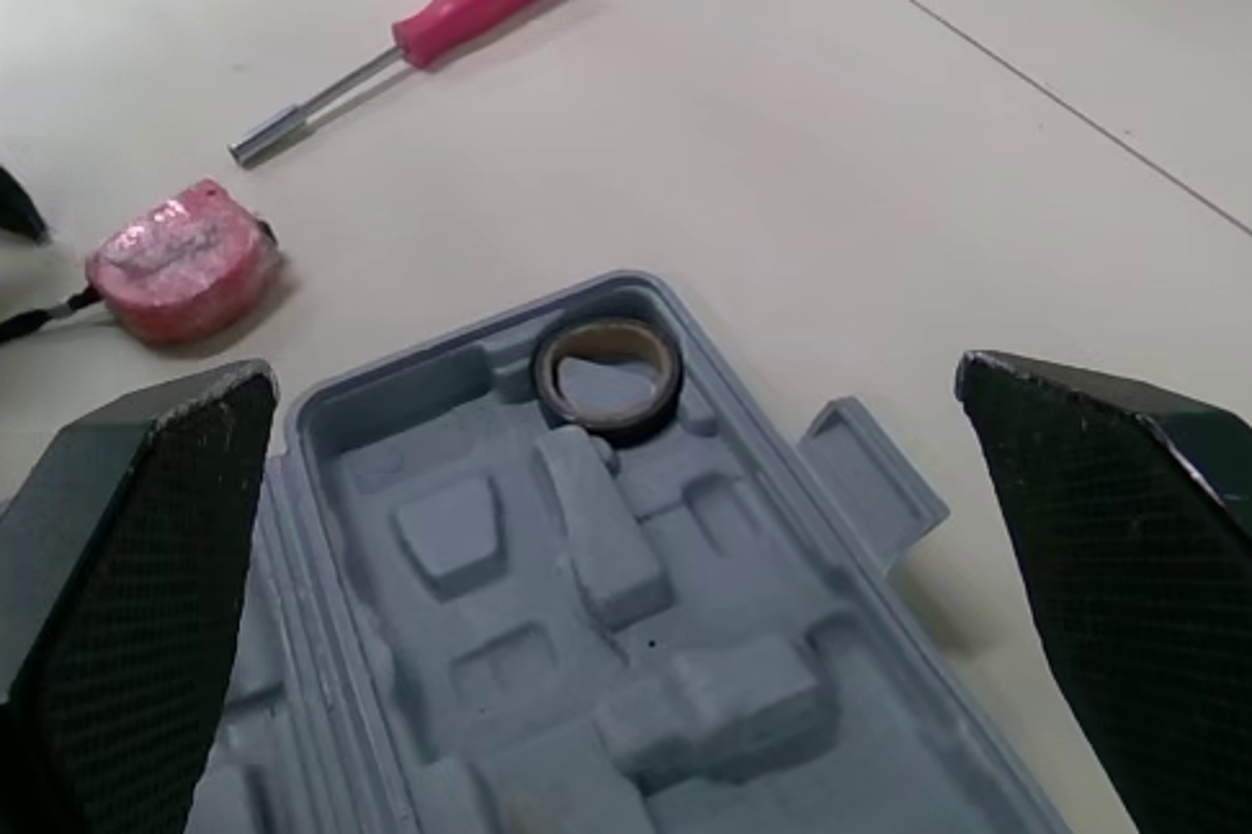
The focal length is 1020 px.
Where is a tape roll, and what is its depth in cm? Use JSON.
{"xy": [606, 341], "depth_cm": 30.2}
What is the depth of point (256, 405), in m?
0.098
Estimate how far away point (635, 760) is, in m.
0.218
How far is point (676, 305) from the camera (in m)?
0.297
